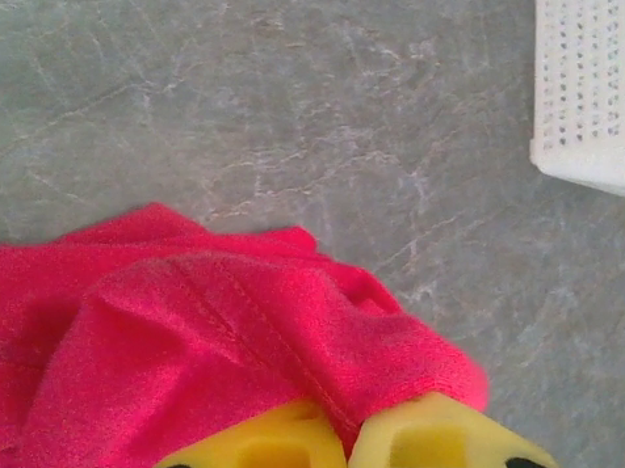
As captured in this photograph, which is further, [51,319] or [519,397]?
[519,397]

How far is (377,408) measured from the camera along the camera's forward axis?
0.262 feet

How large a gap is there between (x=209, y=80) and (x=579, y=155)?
0.267 meters

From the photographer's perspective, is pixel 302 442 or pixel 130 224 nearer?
pixel 302 442

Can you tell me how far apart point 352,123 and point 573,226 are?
26.7 cm

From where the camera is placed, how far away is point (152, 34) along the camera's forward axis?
221 mm

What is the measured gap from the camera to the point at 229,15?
243 mm

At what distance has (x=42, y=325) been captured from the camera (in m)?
0.172

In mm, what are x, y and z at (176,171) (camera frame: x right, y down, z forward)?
(-59, -28, 228)

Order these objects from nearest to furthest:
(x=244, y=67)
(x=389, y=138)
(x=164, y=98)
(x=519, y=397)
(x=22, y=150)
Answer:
1. (x=22, y=150)
2. (x=164, y=98)
3. (x=244, y=67)
4. (x=389, y=138)
5. (x=519, y=397)

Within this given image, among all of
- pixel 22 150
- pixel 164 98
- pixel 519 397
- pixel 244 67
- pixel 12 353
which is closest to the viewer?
pixel 12 353

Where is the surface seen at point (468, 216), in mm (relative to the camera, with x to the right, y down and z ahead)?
(108, -12, 353)

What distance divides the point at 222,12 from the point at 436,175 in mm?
168

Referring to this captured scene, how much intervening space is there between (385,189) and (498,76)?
15.2cm

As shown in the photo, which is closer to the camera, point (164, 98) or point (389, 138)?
point (164, 98)

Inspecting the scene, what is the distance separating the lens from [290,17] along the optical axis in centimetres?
26.4

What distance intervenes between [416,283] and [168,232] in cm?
16.7

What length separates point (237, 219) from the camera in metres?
0.246

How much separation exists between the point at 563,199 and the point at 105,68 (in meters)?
0.380

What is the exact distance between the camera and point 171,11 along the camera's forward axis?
0.741 feet

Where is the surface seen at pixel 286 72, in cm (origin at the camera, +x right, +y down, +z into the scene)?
(-1.3, -8.3, 26.2)

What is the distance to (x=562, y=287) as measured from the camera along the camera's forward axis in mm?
432

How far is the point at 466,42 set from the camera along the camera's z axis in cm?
35.5
